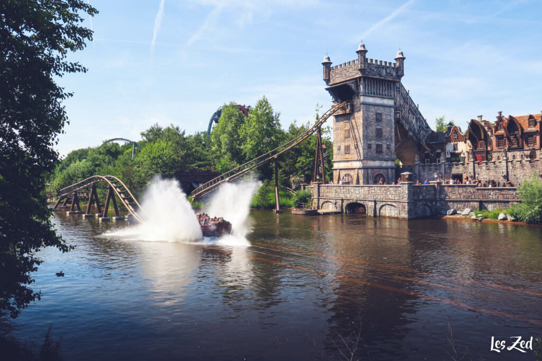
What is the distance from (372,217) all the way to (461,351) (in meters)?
35.5

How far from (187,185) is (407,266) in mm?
50045

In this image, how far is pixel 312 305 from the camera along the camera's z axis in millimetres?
15070

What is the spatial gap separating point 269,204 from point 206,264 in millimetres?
40385

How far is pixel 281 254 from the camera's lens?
2494 cm

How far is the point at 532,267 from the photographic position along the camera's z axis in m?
20.6

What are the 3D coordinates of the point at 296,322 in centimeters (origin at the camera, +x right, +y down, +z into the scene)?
(87, 484, 1336)

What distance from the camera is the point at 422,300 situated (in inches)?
608

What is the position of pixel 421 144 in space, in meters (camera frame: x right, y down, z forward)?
(22.86, -5.44, 59.81)

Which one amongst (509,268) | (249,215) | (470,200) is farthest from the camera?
(249,215)

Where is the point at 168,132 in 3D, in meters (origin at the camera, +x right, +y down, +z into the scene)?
(-20.83, -9.80, 79.44)

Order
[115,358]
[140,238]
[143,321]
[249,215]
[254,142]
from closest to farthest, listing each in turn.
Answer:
[115,358] → [143,321] → [140,238] → [249,215] → [254,142]

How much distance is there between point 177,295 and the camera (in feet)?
53.9

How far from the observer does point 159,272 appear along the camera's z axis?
20188mm

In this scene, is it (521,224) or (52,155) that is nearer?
(52,155)

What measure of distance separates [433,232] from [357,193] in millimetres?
16099

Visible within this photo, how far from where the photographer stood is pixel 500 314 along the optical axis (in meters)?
13.9

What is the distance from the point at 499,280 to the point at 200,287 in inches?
546

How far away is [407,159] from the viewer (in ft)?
202

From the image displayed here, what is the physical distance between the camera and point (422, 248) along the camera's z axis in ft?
87.0

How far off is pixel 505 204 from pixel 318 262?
27719mm

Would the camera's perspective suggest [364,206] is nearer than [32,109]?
No

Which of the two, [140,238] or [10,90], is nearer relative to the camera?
[10,90]
